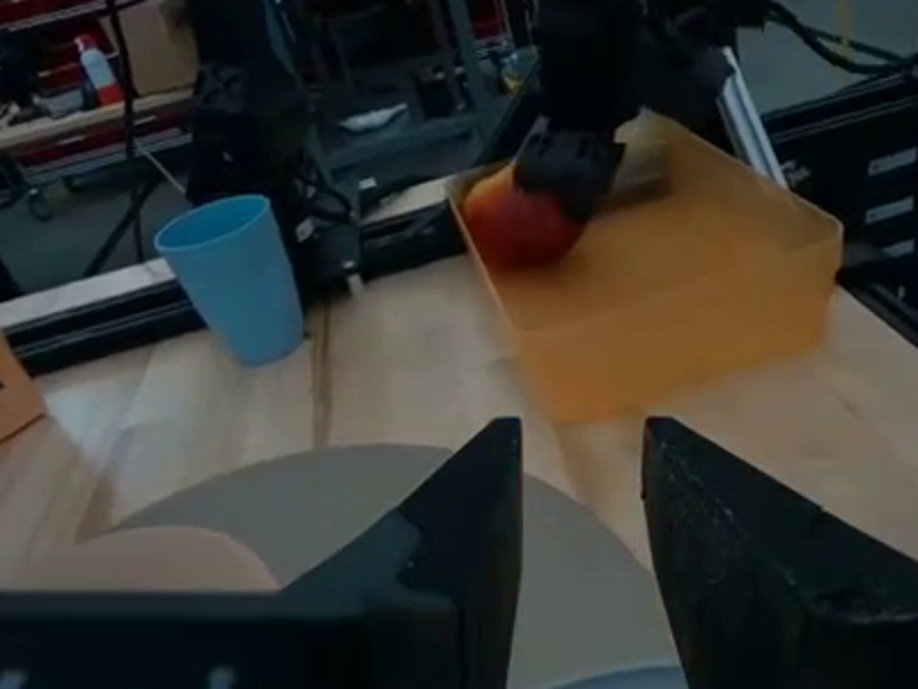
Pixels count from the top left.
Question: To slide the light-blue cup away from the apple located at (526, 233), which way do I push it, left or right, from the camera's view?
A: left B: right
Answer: A

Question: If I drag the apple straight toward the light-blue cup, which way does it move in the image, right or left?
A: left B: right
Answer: A

